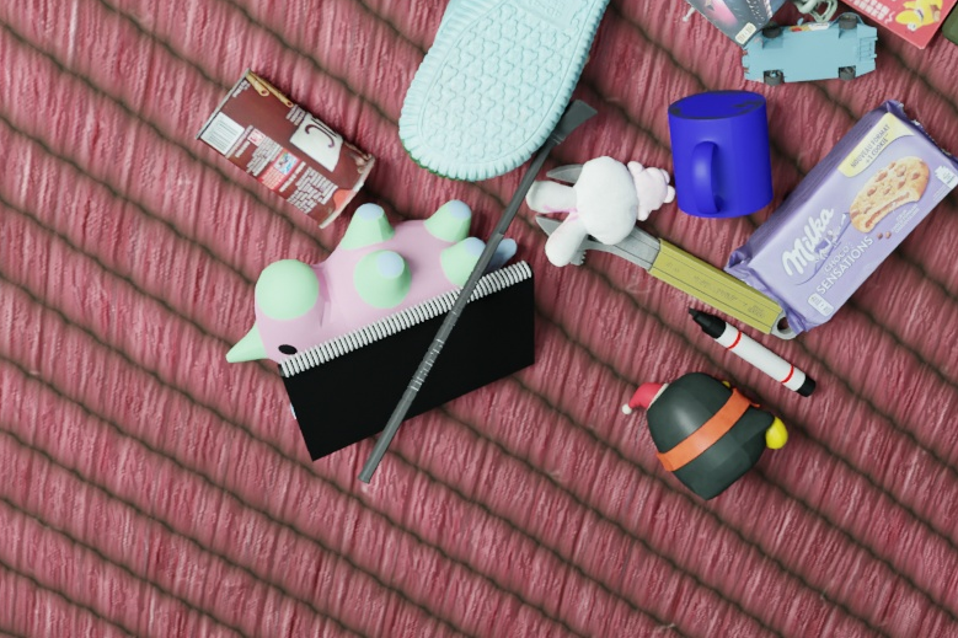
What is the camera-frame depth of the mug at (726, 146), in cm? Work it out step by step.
Edges: (721, 90), (720, 218)
True span parallel to the image plane ≈ 10.3 cm
Span in the image = √((721 − 720)² + (218 − 90)²) = 128 px
Focal length ≈ 1130 px
Distance from the camera = focal length × true span ÷ span in the image = 1130 × 10.3 ÷ 128 = 90.9 cm
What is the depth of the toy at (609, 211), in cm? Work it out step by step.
Edges: (541, 225), (669, 173)
True span parallel to the image plane ≈ 11.3 cm
Span in the image = √((669 − 541)² + (225 − 173)²) = 138 px
Distance from the camera = focal length × true span ÷ span in the image = 1130 × 11.3 ÷ 138 = 92.5 cm
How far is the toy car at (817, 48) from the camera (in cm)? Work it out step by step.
Edges: (743, 52), (876, 43)
True span parallel to the image plane ≈ 11.0 cm
Span in the image = √((876 − 743)² + (52 − 43)²) = 133 px
Distance from the camera = focal length × true span ÷ span in the image = 1130 × 11.0 ÷ 133 = 93.5 cm
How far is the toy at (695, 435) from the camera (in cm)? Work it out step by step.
Edges: (643, 383), (725, 490)
True span parallel to the image plane ≈ 12.0 cm
Span in the image = √((725 − 643)² + (490 − 383)²) = 135 px
Distance from the camera = focal length × true span ÷ span in the image = 1130 × 12.0 ÷ 135 = 100.4 cm
